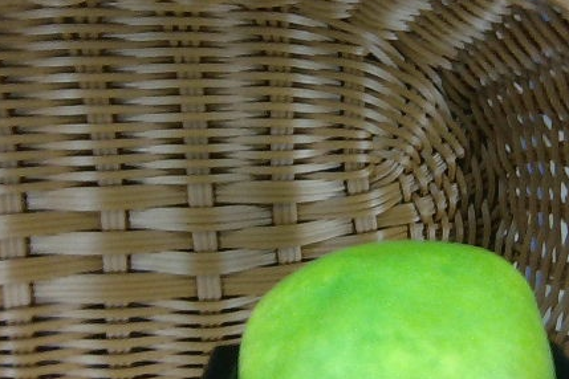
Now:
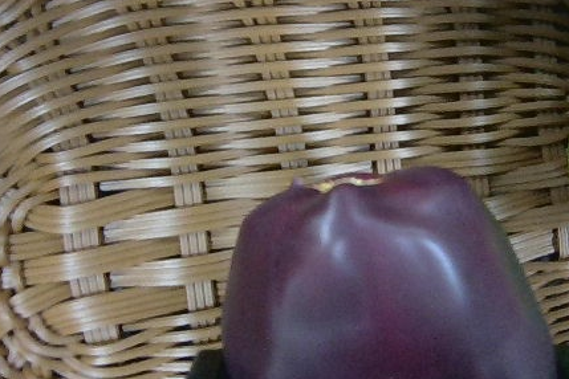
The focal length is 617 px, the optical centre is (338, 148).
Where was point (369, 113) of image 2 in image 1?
[183, 140]
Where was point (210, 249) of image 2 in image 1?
[28, 254]
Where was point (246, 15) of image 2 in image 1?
[71, 46]
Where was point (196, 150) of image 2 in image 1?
[19, 164]
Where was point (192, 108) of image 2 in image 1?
[17, 126]
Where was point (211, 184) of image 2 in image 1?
[31, 196]
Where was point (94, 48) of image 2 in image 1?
out of view
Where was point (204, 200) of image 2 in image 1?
[24, 209]
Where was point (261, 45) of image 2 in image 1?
[84, 73]
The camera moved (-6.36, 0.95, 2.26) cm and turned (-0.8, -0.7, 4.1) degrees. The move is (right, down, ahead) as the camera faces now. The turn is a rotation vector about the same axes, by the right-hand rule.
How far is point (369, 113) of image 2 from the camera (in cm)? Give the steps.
Same point in image 1: (183, 140)
Lens distortion: small
With the camera's turn undone = (183, 140) rotated by (0.8, 0.7, -4.1) degrees = (190, 142)
Disparity in x = 190 - 369 = -179 px
Pixels from centre = 190 - 338 = -148 px
Depth = (focal length × move right - pixels from centre × move ahead) / disparity = (617 × (-6.36) - (-148) × 2.26) / (-179) = (-3924.12 - (-334.48)) / (-179) = -3589.64 / (-179) = 20.1 cm
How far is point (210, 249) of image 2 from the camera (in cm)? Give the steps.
Same point in image 1: (28, 254)
Lens distortion: small
With the camera's turn undone = (28, 254) rotated by (0.8, 0.7, -4.1) degrees = (46, 266)
Disparity in x = 46 - 210 = -164 px
Pixels from centre = 46 - 338 = -292 px
Depth = (focal length × move right - pixels from centre × move ahead) / disparity = (617 × (-6.36) - (-292) × 2.26) / (-164) = (-3924.12 - (-659.92)) / (-164) = -3264.2 / (-164) = 19.9 cm
